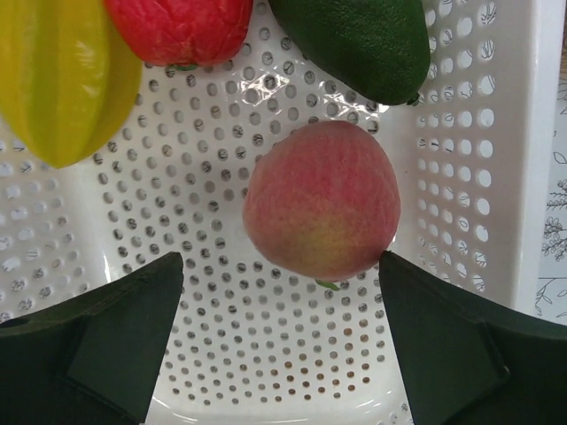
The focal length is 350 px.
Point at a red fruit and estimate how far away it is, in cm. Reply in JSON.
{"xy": [322, 212], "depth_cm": 13.4}
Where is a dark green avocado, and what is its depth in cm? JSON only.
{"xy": [370, 43], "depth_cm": 13.5}
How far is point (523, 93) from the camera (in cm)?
10.8
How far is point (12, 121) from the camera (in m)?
0.16
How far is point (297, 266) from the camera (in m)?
0.14
